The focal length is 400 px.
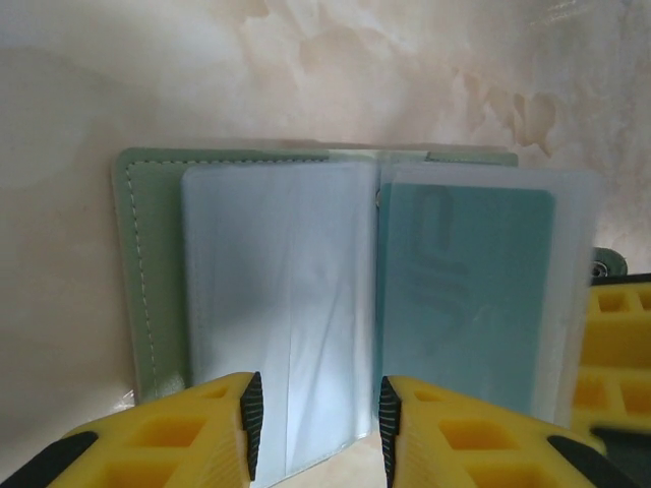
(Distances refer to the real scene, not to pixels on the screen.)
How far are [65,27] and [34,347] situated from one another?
0.067 m

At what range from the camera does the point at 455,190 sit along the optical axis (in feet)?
0.386

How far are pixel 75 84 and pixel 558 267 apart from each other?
0.117 metres

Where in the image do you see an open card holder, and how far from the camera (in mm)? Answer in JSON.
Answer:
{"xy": [154, 276], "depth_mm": 97}

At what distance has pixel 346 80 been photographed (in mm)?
122

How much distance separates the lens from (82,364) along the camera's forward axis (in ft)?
0.302

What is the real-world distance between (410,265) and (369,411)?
0.057 meters

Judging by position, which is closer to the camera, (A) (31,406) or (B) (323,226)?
(A) (31,406)

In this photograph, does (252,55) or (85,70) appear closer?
(85,70)

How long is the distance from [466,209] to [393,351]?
2.12 inches

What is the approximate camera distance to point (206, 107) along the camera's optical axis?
9.9 cm

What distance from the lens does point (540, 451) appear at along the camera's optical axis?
59 millimetres

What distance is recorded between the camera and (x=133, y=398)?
0.100 meters

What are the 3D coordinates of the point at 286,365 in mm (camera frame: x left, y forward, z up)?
(10, 120, -35)

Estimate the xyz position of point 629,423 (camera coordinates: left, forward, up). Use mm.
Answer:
(-70, 89, -40)

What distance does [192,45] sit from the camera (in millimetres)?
95

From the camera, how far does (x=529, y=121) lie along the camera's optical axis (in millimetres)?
185

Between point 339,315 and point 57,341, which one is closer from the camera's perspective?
point 57,341

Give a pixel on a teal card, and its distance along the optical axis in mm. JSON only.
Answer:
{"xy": [468, 294], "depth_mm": 116}
